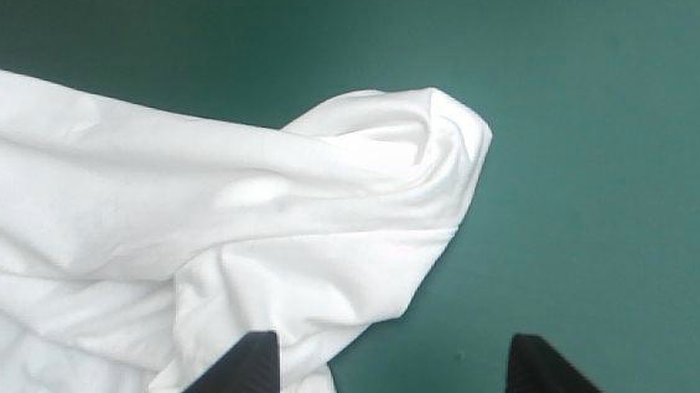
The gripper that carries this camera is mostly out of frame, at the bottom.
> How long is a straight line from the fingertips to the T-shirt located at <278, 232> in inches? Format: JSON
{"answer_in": 7.9}
